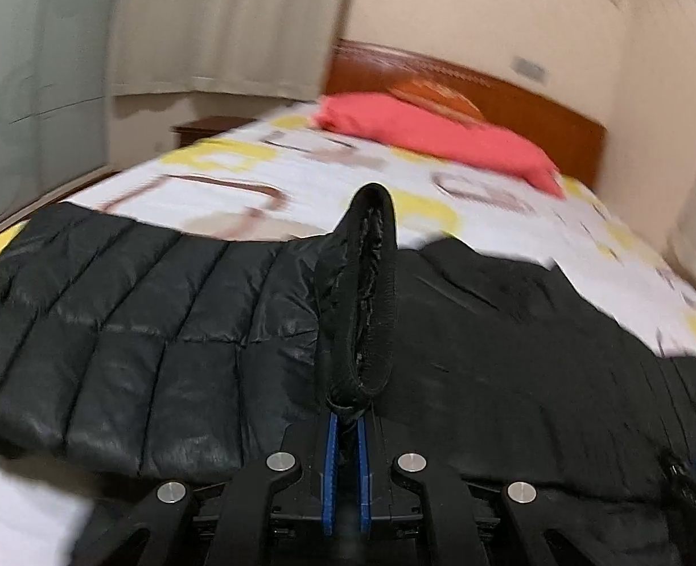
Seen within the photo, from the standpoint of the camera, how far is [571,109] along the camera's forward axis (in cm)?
127.9

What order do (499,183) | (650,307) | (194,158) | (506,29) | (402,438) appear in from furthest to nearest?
(506,29)
(499,183)
(194,158)
(650,307)
(402,438)

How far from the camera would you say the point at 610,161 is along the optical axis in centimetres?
120.9

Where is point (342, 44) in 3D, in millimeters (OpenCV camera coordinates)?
(-25, -1100, 1364)

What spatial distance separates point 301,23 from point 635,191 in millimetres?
1562

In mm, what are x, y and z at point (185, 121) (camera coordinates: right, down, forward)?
(-871, -894, 1637)

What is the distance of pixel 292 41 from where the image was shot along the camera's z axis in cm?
133.2

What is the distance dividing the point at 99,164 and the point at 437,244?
7.330ft

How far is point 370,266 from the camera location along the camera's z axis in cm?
14.0

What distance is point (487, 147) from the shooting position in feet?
3.462

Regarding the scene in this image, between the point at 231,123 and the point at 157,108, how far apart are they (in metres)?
0.575

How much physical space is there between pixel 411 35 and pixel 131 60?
1.491 metres

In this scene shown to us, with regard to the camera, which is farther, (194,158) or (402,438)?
(194,158)

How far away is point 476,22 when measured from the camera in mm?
1216

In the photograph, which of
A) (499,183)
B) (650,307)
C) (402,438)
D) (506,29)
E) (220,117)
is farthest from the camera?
(220,117)

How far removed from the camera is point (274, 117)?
146.2 cm

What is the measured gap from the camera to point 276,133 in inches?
42.14

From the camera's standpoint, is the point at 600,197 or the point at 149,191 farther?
the point at 600,197

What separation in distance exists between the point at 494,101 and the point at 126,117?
2005 millimetres

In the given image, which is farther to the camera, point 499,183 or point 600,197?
point 600,197

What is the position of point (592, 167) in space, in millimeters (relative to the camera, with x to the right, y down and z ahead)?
(1164, -578, 1341)

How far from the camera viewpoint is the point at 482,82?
1.328 meters

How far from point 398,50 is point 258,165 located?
111.3cm
